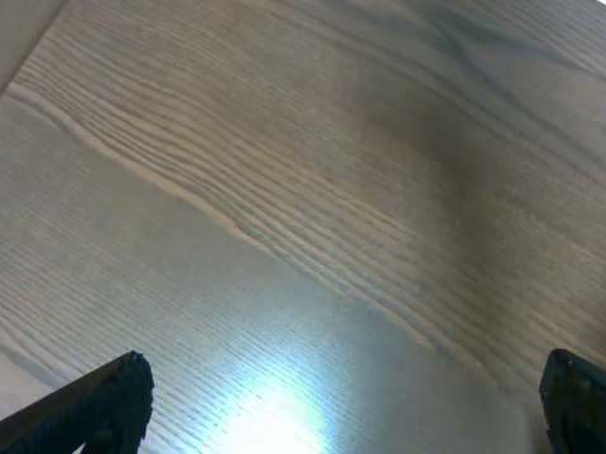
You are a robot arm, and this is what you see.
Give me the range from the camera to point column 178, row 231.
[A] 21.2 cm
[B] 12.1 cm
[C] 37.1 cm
C
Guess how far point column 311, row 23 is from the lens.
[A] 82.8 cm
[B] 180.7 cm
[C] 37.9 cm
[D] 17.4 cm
C
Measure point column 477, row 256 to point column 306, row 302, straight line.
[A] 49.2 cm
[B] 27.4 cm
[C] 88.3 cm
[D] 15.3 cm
D
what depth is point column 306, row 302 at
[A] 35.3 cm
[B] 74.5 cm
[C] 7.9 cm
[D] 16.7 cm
A
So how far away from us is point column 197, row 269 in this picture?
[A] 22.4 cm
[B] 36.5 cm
B
